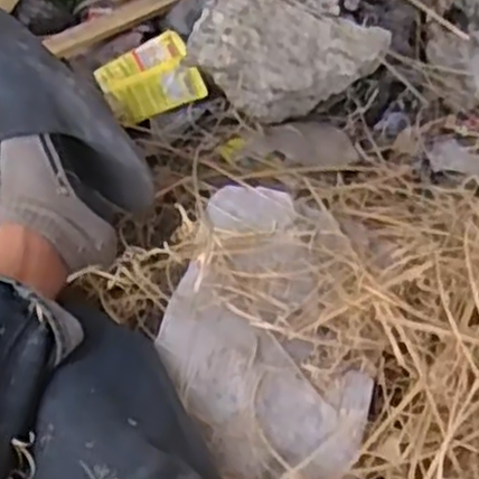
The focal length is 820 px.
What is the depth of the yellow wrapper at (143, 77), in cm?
107.7
